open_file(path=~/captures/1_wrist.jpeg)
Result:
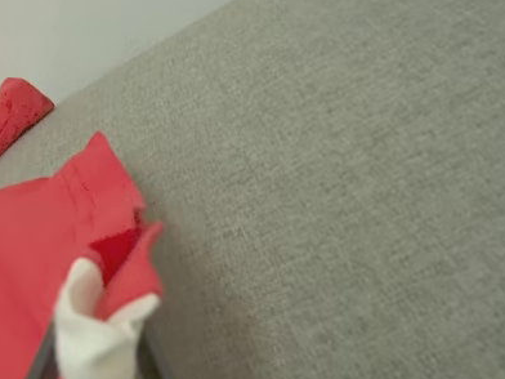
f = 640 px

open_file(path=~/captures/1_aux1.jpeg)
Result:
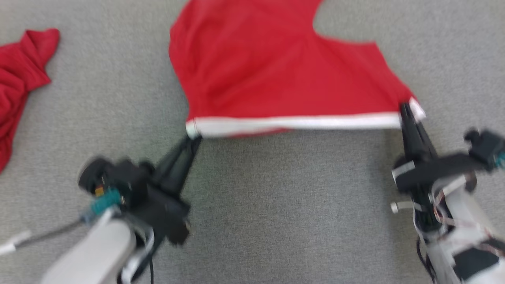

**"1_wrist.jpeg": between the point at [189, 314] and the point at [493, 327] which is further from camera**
The point at [189, 314]

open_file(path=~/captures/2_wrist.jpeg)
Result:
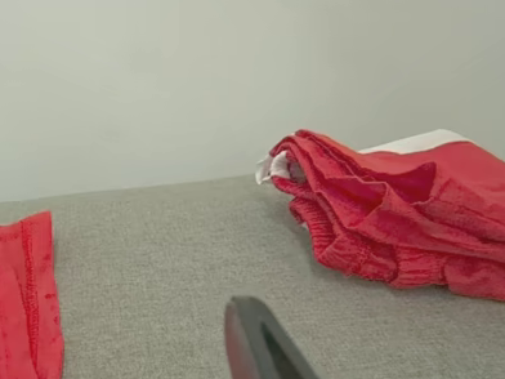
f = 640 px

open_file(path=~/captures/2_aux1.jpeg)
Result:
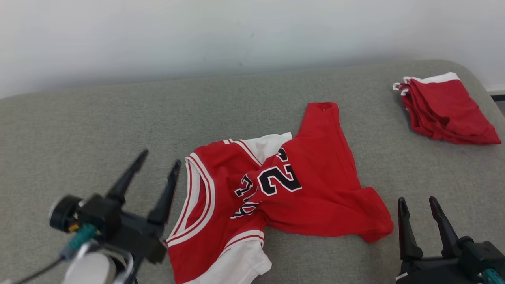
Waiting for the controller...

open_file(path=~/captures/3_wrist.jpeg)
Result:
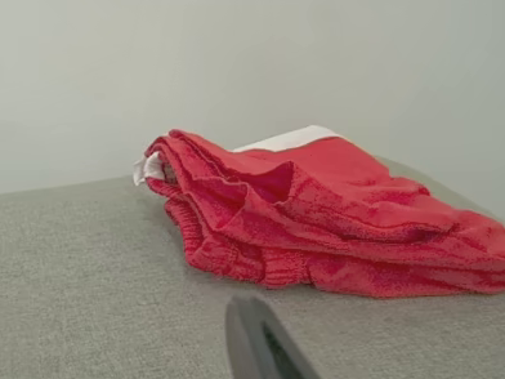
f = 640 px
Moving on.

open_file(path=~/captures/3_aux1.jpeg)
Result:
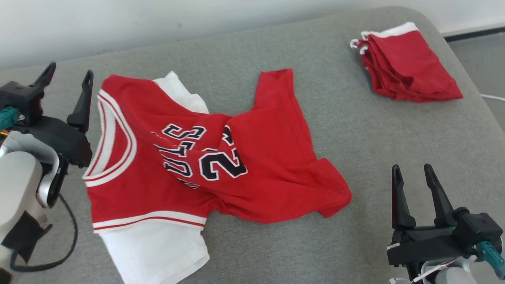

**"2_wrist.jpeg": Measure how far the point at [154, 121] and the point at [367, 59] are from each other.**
7.9in

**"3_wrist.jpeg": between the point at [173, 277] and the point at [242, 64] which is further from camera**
The point at [242, 64]

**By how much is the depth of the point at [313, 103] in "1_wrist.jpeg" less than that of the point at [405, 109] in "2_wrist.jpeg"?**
18.1in

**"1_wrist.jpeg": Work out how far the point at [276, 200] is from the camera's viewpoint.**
6.8in

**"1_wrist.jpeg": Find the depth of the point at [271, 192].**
6.9in

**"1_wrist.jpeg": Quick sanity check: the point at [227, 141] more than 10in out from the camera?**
Nope

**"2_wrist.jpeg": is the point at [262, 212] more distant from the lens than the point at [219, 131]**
Nope

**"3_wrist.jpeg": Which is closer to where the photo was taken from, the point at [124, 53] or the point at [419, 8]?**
The point at [124, 53]

